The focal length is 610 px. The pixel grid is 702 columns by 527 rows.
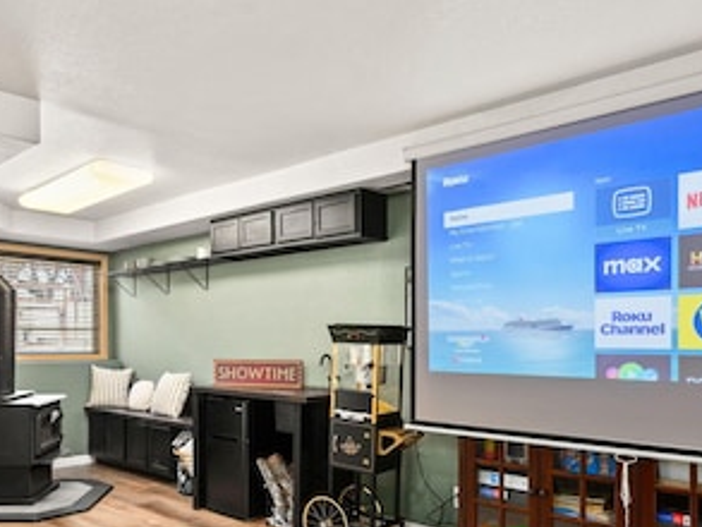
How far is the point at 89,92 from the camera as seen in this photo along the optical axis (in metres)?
3.14

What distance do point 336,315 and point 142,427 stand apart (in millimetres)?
2411

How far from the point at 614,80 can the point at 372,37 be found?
1255mm

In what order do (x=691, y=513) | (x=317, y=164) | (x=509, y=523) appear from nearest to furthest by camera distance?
(x=691, y=513), (x=509, y=523), (x=317, y=164)

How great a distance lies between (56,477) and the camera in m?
5.41

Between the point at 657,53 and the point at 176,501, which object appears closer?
the point at 657,53

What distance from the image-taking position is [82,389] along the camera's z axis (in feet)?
20.6

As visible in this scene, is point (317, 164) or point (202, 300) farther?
point (202, 300)

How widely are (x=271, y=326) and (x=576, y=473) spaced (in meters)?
2.78

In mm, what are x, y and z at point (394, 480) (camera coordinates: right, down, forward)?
(287, 1544, 4180)

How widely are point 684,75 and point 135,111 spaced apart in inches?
105

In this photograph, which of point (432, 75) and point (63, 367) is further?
point (63, 367)

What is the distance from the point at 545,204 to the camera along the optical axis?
128 inches

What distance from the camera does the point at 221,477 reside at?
4.42 meters

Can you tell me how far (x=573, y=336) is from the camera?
3.08 meters

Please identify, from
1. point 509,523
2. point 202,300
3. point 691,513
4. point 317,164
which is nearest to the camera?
point 691,513

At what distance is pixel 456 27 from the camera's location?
2.70m

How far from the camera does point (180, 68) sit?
295 centimetres

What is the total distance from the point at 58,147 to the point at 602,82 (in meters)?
3.15

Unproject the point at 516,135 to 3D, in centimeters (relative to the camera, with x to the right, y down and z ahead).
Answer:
(82, -62, 337)

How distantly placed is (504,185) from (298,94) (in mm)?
1165

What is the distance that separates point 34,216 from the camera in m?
5.73

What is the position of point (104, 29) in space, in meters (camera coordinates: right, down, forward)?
(-1.02, -0.93, 2.57)
